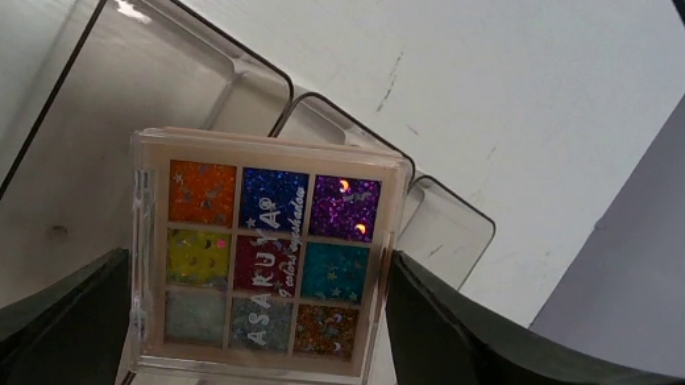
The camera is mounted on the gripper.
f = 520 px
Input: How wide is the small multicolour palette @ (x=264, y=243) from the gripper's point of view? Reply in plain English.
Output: It measures about 6.6 centimeters.
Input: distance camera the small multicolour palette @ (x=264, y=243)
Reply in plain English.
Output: Approximately 13.3 centimeters.
